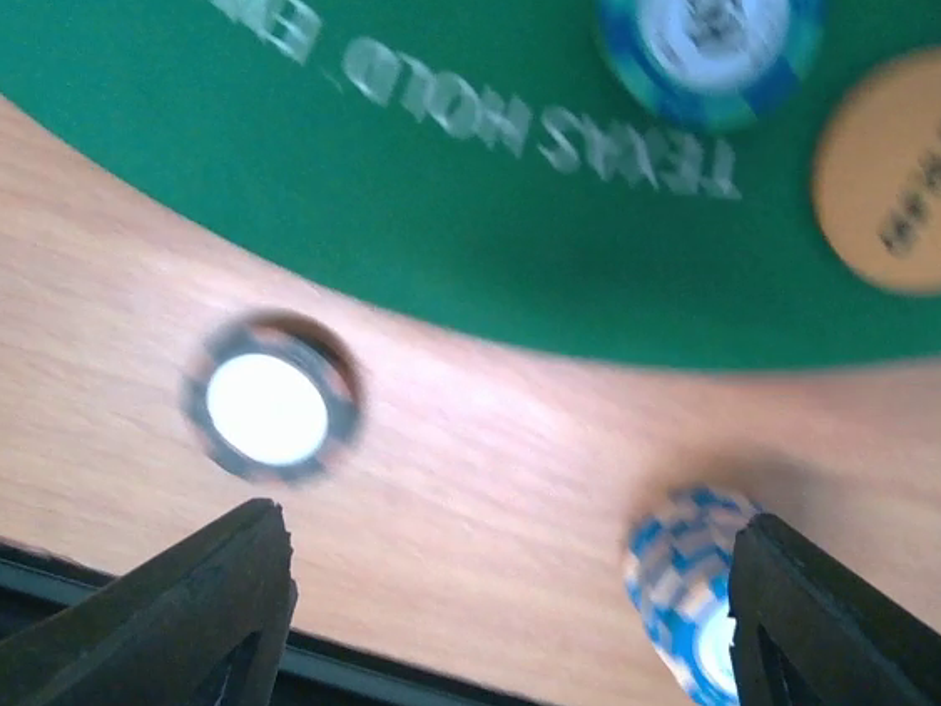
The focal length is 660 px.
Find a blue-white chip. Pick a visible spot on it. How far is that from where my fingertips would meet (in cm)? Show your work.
Where the fingertips would meet: at (516, 545), depth: about 9.5 cm
Blue-white chip: at (677, 572), depth: about 14.6 cm
Ahead = object depth - fingertip depth = 14.6 - 9.5 = 5.1 cm
Right of the fingertips: about 3.7 cm
Down from the fingertips: about 2.4 cm
Straight-line distance = sqrt(ahead^2 + right^2 + down^2) = sqrt(5.1^2 + 3.7^2 + 2.4^2) = 6.7 cm
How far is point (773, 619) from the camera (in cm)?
8.0
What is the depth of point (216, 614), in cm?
7.4
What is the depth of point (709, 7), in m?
0.12
